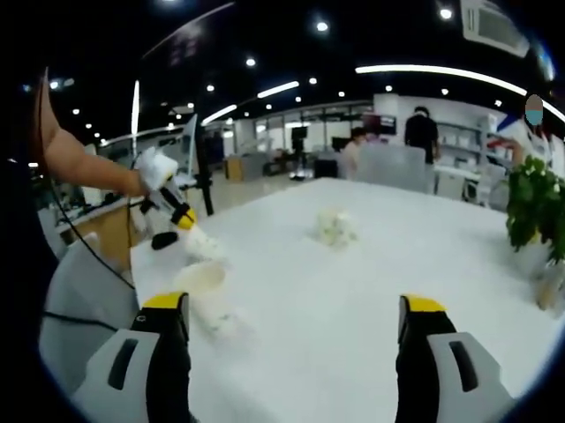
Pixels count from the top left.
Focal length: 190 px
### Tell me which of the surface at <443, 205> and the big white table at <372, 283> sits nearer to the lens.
The big white table at <372, 283>

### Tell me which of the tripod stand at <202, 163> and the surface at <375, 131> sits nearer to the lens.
The tripod stand at <202, 163>

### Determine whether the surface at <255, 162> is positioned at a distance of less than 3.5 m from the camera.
Nope

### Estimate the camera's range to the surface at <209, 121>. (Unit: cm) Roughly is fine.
507 cm

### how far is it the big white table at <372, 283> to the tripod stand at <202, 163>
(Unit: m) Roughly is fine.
0.78 m

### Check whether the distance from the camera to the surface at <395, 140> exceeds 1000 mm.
Yep

